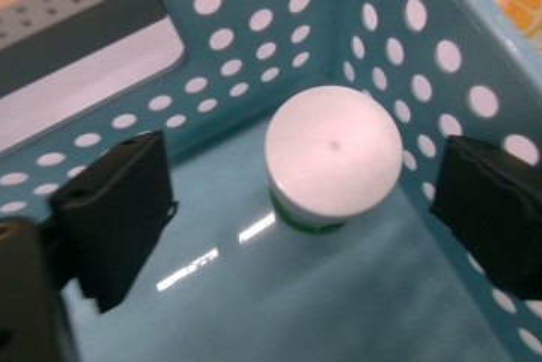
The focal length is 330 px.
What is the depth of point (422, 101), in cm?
10.5
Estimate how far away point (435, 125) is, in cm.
10.5
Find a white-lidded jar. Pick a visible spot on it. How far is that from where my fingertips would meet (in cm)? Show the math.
Where the fingertips would meet: at (296, 166), depth ~ 10.8 cm
White-lidded jar: at (333, 154), depth ~ 9.5 cm
Ahead = object depth - fingertip depth = 9.5 - 10.8 = -1.3 cm
Right of the fingertips ~ 1.0 cm
Down from the fingertips ~ -0.3 cm
Distance = sqrt(ahead**2 + right**2 + down**2) = sqrt((-1.3)**2 + 1.0**2 + (-0.3)**2) = 1.7 cm
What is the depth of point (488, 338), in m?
0.131
